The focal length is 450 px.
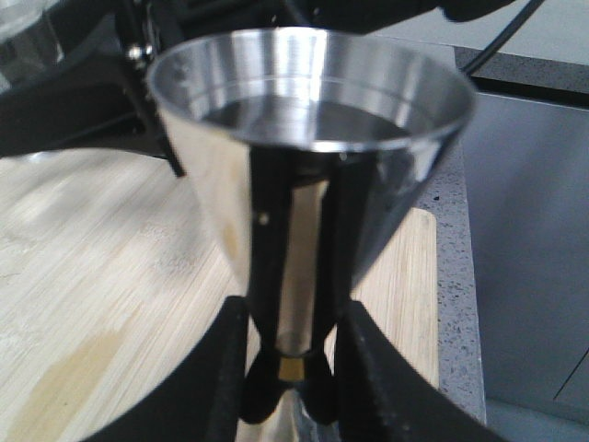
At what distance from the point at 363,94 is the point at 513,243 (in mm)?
735

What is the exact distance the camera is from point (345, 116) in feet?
0.406

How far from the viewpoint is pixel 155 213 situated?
0.259 meters

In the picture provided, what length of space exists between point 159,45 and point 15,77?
76 millimetres

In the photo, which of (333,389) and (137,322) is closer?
(333,389)

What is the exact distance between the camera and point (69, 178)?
0.283 metres

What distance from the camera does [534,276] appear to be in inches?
30.92

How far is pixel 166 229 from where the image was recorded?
9.76 inches

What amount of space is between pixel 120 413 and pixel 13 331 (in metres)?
0.064

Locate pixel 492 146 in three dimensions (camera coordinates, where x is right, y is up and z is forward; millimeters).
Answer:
(294, 83, 680)

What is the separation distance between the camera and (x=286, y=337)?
0.107 meters

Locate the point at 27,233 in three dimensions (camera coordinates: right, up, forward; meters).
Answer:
(-0.140, -0.016, 0.239)

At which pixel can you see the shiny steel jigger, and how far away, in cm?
[308,166], 7.0 cm

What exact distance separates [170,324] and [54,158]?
166 mm

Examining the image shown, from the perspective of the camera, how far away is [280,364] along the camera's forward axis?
0.115 meters

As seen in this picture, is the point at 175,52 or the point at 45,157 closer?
the point at 175,52

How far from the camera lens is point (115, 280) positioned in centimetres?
21.6

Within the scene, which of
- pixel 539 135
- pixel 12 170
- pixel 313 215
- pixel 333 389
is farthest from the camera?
pixel 539 135
